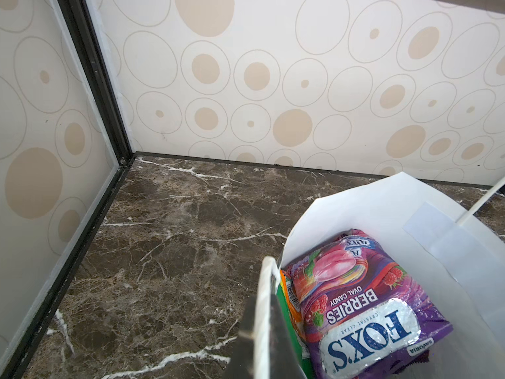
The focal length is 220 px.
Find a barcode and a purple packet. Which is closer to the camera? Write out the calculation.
Barcode: pixel (289, 286), depth ≈ 27.9 cm
Purple packet: pixel (373, 319), depth ≈ 20.3 cm
Compare the depths: 20.3 < 27.9
Closer to the camera: purple packet
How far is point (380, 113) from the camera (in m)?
0.568
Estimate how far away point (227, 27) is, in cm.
42.5
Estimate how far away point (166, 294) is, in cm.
36.3
